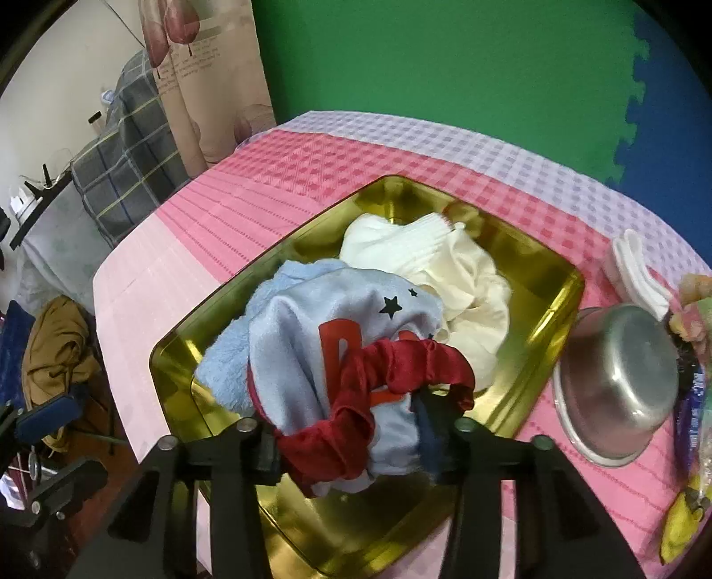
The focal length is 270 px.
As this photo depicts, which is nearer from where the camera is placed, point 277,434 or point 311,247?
point 277,434

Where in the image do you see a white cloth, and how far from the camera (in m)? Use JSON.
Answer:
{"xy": [445, 271], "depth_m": 0.150}

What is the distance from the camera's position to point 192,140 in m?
0.482

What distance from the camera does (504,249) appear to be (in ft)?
0.577

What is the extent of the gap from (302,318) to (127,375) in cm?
23.9

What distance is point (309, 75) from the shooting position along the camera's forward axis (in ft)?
1.532

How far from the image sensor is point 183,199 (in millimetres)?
374

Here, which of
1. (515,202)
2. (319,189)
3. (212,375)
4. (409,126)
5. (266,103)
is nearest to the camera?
(212,375)

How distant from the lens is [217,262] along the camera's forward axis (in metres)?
0.258

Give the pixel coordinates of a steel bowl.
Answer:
(623, 383)

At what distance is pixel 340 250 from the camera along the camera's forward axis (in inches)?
8.61

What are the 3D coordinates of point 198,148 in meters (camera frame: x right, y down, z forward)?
(-0.369, -0.367, 0.502)

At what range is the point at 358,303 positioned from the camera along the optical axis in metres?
0.096

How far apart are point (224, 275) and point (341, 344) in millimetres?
200

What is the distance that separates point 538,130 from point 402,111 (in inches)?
9.97

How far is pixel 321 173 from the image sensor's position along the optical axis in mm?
325

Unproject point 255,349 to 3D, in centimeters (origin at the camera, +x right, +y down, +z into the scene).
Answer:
(-3.3, 1.6, 8.7)

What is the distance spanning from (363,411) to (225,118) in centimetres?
69.6

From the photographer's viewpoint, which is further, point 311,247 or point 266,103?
point 266,103

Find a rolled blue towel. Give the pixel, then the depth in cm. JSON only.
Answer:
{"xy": [227, 369], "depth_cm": 14.2}
